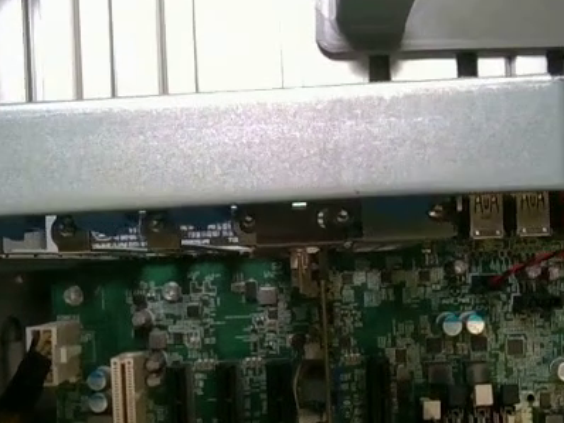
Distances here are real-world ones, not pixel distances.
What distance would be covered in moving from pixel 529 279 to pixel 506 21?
0.12 m

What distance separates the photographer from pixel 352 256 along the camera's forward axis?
23.0 centimetres

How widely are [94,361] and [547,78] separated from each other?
0.681 ft

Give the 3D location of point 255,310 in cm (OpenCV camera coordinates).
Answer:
(-1.1, 4.2, 23.0)

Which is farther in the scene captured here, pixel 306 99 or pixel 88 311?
pixel 88 311

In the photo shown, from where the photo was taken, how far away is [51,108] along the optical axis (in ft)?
0.28

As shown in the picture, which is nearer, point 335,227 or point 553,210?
point 335,227

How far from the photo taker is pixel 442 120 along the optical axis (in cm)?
8.1

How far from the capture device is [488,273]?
222 mm

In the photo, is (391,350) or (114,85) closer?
(391,350)

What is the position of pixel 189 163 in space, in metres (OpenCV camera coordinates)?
(-0.013, -0.007, 0.082)

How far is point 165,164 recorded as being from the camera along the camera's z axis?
0.271 feet

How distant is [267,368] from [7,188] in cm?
16.1

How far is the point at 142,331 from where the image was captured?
232 millimetres

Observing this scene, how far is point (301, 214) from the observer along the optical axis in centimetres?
12.2

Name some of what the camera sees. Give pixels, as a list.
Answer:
- gpu [326, 386]

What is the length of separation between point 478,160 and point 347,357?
161 mm

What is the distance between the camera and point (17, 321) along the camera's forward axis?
0.727ft
